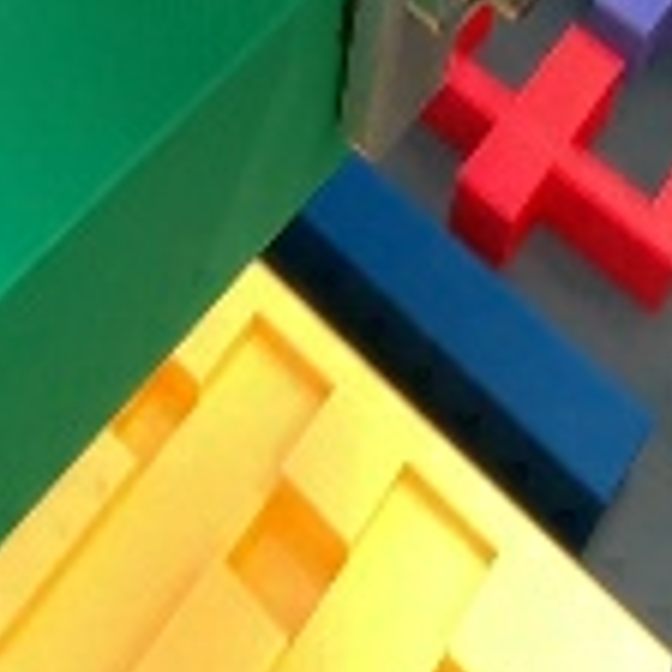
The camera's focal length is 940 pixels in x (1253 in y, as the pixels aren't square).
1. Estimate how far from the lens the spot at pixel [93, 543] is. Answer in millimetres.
Estimated at 341 mm.
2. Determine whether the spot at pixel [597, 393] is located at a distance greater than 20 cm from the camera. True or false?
true
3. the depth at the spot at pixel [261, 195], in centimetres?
I'd estimate 14.6 cm.
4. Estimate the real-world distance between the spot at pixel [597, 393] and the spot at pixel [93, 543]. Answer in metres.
Roughly 0.201 m.
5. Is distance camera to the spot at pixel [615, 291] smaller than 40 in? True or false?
true
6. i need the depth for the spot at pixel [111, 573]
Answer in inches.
It's about 13.3 in away.
